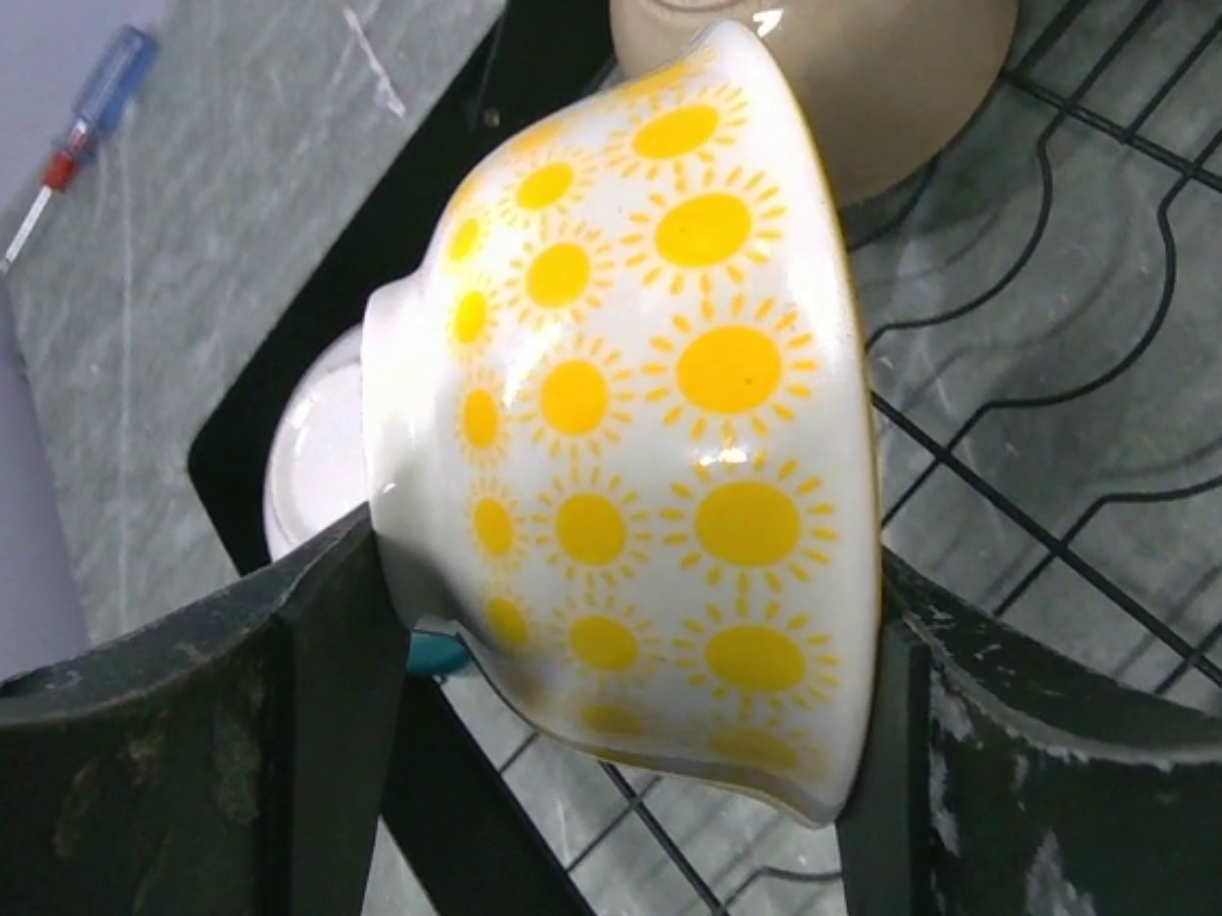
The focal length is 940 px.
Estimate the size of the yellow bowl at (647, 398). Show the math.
Physical size ≈ 8.3 cm
Edge pixels: (594, 95), (642, 766)
Size in the image = √((642 - 594)² + (766 - 95)²) = 673 px
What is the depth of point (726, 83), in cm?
10.6
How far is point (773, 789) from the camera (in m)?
0.11
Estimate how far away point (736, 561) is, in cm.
9.6
